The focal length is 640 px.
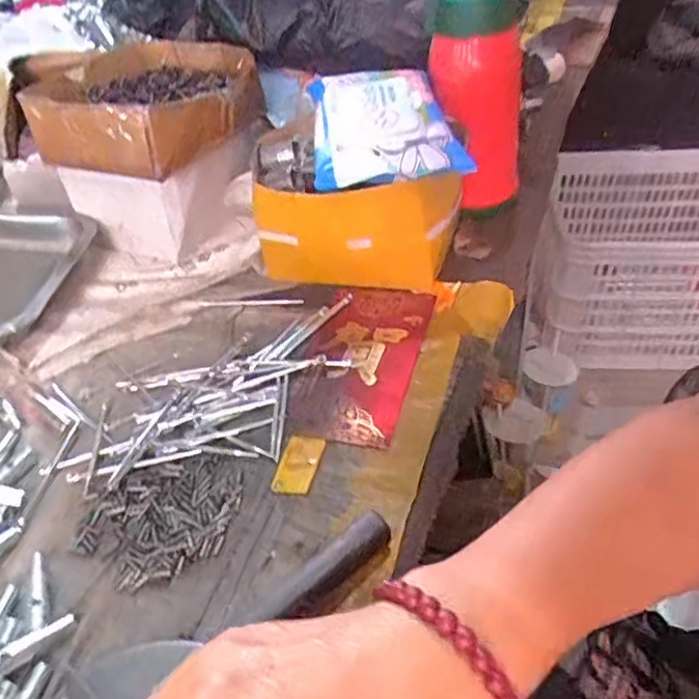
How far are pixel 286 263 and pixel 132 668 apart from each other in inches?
13.50

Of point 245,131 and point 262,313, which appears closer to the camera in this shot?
point 262,313

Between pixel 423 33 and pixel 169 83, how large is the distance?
0.819ft

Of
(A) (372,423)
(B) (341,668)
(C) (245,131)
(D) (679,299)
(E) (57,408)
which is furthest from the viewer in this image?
(D) (679,299)

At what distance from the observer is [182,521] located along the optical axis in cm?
38.2

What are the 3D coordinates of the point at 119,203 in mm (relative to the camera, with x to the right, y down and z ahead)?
(-215, -136, 596)

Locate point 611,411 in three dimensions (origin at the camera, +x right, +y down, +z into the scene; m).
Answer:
(0.509, 0.120, 1.239)

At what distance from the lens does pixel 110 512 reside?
1.300ft

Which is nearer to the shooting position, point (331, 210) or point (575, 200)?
point (331, 210)

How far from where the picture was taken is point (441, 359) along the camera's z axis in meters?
0.47

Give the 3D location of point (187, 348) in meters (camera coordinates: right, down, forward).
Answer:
(-0.131, 0.000, 0.515)

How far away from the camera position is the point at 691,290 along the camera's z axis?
4.073ft

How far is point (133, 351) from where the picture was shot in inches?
20.53

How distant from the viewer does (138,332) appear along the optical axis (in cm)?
53.9

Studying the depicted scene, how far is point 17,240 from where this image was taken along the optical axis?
2.105 feet

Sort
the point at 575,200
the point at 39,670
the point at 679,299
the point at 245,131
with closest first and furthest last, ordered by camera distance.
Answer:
the point at 39,670 < the point at 245,131 < the point at 679,299 < the point at 575,200

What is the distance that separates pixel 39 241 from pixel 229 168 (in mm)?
205

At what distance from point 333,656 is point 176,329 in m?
0.38

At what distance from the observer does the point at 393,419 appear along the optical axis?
425mm

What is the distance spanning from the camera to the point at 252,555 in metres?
0.36

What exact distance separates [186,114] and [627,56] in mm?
1241

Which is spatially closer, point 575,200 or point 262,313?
point 262,313

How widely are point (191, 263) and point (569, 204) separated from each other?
131.9 centimetres
